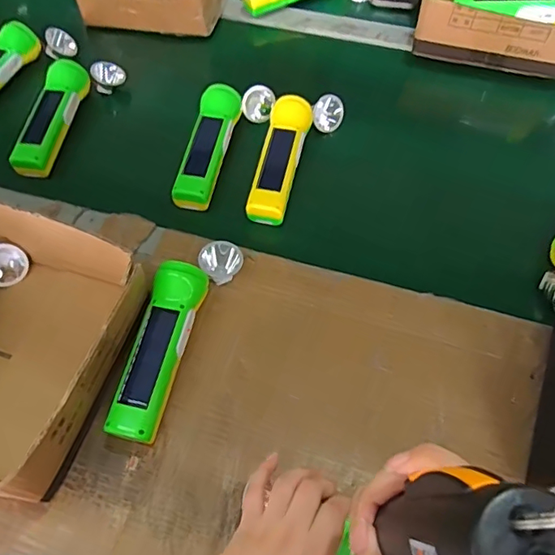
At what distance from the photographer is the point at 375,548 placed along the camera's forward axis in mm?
240

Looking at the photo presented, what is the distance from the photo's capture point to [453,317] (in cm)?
48.9

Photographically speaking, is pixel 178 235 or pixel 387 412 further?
pixel 178 235

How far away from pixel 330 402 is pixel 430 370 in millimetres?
99

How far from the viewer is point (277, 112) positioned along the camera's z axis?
60.5 cm

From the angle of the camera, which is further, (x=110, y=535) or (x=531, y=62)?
(x=531, y=62)

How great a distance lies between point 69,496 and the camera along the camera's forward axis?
42.1 centimetres

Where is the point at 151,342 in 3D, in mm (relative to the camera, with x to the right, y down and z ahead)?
(-123, 63, 487)

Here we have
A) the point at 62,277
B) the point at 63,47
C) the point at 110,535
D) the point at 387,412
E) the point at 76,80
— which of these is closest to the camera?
the point at 110,535

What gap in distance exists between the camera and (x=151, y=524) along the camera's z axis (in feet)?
1.347

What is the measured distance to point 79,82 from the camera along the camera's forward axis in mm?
639

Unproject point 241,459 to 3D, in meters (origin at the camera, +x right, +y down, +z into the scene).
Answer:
(-0.031, 0.159, 0.434)

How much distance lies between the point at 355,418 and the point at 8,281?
1.215 feet

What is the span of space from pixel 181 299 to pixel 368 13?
581mm

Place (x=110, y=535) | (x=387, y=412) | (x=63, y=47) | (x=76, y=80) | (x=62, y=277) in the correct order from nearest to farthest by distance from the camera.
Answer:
1. (x=110, y=535)
2. (x=387, y=412)
3. (x=62, y=277)
4. (x=76, y=80)
5. (x=63, y=47)

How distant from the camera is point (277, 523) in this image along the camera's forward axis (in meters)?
0.352

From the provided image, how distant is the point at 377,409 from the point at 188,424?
17.2 cm

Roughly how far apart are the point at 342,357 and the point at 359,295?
0.068m

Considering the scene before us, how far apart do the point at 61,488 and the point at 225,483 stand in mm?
140

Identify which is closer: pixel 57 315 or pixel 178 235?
pixel 57 315

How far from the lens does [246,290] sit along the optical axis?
1.709ft

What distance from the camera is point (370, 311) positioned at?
500mm

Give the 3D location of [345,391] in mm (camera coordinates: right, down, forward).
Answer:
(63, 107, 466)
